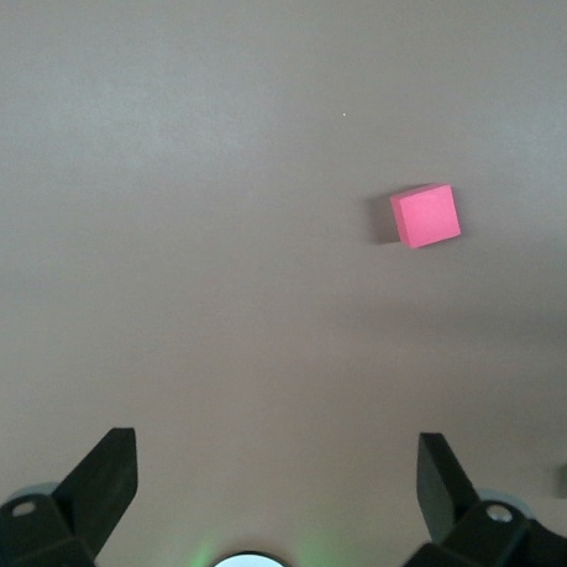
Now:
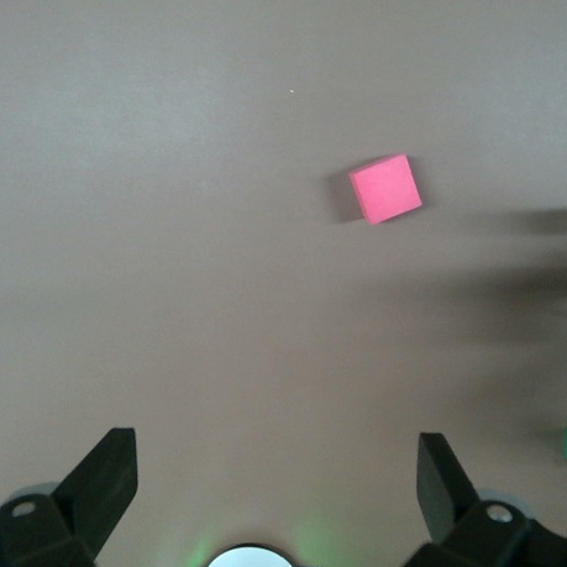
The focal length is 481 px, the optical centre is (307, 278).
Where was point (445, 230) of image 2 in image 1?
[476, 260]
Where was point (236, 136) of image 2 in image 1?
[286, 152]
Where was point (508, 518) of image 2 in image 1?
on the gripper
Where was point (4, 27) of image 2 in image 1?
[74, 27]
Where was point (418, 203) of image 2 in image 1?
[457, 232]
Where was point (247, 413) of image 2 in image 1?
[266, 421]
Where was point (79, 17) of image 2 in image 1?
[148, 25]
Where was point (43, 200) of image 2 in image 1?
[90, 195]
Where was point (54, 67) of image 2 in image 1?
[118, 69]
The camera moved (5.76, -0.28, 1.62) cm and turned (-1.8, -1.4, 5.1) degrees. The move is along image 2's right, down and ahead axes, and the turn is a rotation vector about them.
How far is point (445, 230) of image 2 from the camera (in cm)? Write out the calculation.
Same point in image 1: (476, 260)
Lens distortion: small
Without the rotation = (476, 260) rotated by (1.8, 1.4, -5.1) degrees = (487, 229)
Disparity in x = 487 - 445 = 42 px
Pixels from centre = 487 - 307 = 180 px
Depth = (focal length · move right - pixels from centre · move ahead) / disparity = (481 · 5.76 - 180 · 1.62) / 42 = (2770.56 - 291.6) / 42 = 2478.96 / 42 = 59.0 cm
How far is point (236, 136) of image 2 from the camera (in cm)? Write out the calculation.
Same point in image 1: (286, 152)
Lens distortion: small
Without the rotation = (286, 152) rotated by (1.8, 1.4, -5.1) degrees = (286, 138)
Disparity in x = 286 - 236 = 50 px
Pixels from centre = 286 - 307 = -21 px
Depth = (focal length · move right - pixels from centre · move ahead) / disparity = (481 · 5.76 - (-21) · 1.62) / 50 = (2770.56 - (-34.02)) / 50 = 2804.58 / 50 = 56.1 cm
